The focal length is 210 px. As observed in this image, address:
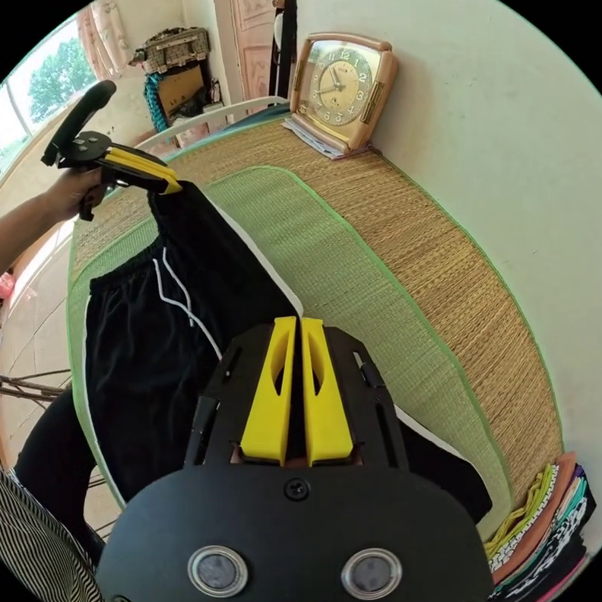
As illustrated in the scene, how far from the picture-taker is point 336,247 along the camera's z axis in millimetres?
407

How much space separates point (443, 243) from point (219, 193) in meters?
0.54

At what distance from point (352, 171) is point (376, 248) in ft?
0.84

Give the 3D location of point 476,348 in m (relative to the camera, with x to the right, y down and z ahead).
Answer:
(0.339, 0.081, 0.323)

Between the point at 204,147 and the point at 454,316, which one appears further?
the point at 204,147

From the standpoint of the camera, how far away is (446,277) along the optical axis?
1.254ft

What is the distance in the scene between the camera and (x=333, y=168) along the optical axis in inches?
20.02

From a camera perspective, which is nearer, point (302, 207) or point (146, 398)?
point (146, 398)

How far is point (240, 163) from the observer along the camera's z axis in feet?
1.73

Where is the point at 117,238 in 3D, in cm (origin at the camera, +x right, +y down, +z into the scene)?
(-48.9, -18.4, 43.8)

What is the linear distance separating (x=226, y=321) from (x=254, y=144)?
58.6 centimetres

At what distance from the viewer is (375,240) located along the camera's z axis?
0.42 metres

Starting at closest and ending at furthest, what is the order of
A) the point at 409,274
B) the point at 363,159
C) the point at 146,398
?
1. the point at 146,398
2. the point at 409,274
3. the point at 363,159

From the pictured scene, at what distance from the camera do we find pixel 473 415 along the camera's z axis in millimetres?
280

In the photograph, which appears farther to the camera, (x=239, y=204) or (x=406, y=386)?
(x=239, y=204)

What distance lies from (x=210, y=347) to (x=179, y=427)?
143 millimetres

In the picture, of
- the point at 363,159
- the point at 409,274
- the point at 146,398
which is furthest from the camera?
the point at 363,159

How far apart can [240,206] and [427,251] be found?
0.42m

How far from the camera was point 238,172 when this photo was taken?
1.679ft

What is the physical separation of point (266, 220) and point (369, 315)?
0.935 ft

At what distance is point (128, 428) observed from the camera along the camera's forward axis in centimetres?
26.1

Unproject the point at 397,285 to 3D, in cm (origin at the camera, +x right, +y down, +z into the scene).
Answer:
(17.7, -3.2, 37.3)

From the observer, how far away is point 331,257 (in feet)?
1.31
